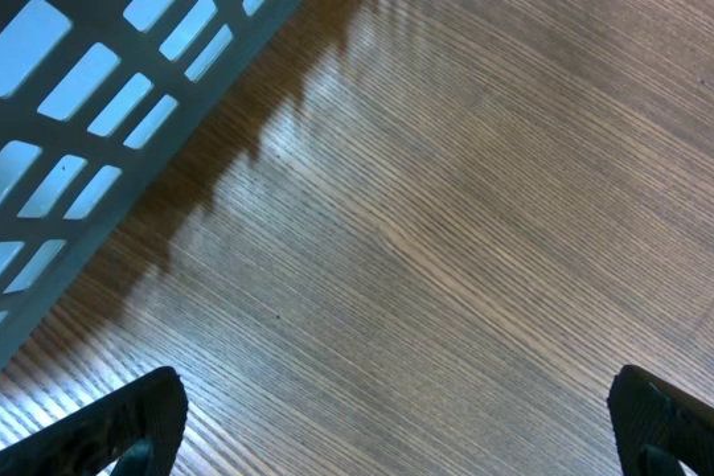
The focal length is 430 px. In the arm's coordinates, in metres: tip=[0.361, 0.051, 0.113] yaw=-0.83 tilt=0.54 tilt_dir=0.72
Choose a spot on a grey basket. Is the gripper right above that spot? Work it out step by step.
Grey basket: pixel (106, 73)
Spot straight below the gripper: (396, 326)
Offset right in the image ≈ -0.093 m
Offset up in the image ≈ 0.089 m
Image right, in the arm's axes = (cos(yaw), sin(yaw)) = (cos(-0.83), sin(-0.83)) = (0.675, -0.738)
Image up, in the arm's axes = (-sin(yaw), cos(yaw)) = (0.738, 0.675)
Move = offset right × image right + offset up × image up = -0.093 × (0.675, -0.738) + 0.089 × (0.738, 0.675) = (0.003, 0.129) m
Goal = tip + move = (0.361, 0.051) + (0.003, 0.129) = (0.364, 0.180) m
Distance to move = √(0.003² + 0.129²) = 0.129 m
Lined up (within 0.02 m)? 0.129 ≥ 0.02, so no
